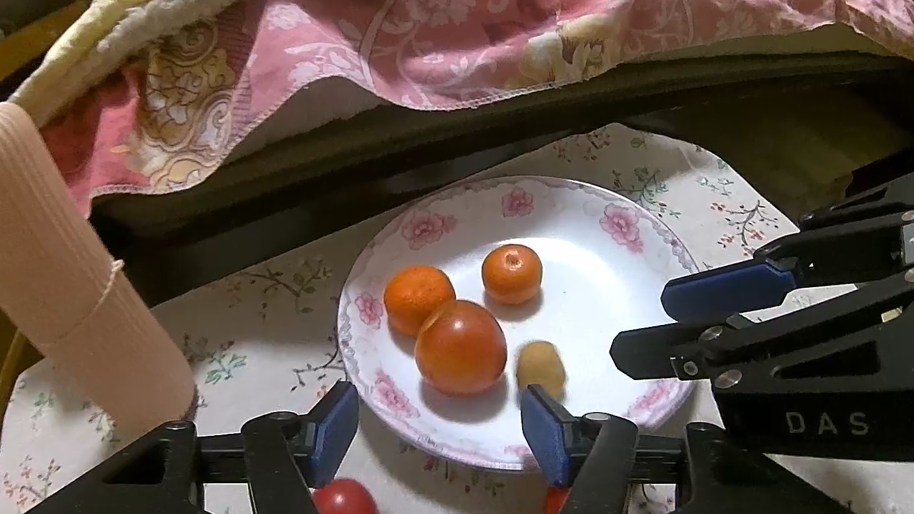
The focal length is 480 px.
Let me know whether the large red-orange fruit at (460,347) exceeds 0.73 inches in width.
Yes.
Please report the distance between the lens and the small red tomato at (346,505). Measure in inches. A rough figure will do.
7 inches.
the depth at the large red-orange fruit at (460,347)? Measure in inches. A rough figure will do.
8 inches.
